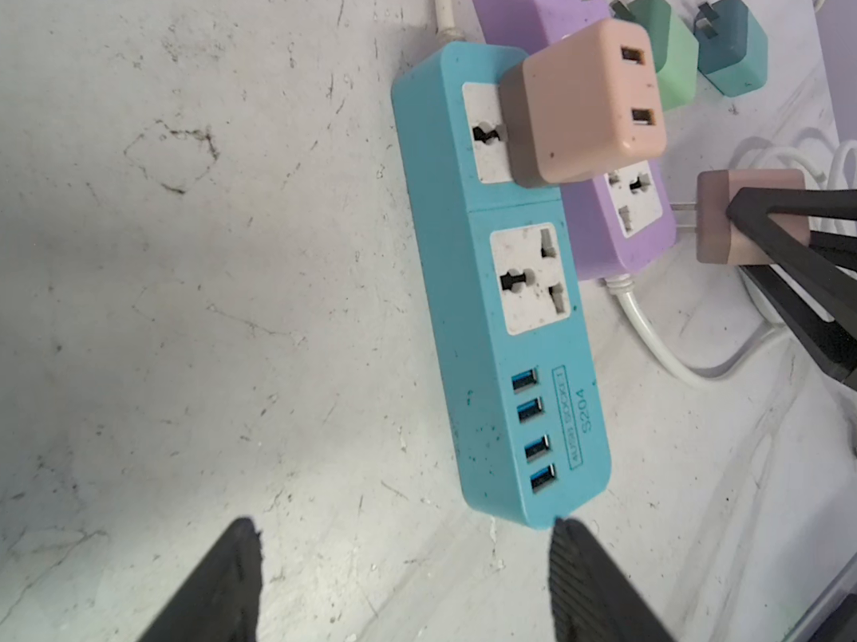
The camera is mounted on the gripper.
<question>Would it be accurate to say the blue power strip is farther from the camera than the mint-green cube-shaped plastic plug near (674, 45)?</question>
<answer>no</answer>
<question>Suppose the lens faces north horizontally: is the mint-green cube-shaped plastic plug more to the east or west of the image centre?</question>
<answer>east</answer>
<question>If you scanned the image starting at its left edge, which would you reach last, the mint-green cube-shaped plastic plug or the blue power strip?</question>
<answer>the mint-green cube-shaped plastic plug</answer>
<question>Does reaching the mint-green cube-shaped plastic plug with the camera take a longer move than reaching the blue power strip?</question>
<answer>yes</answer>
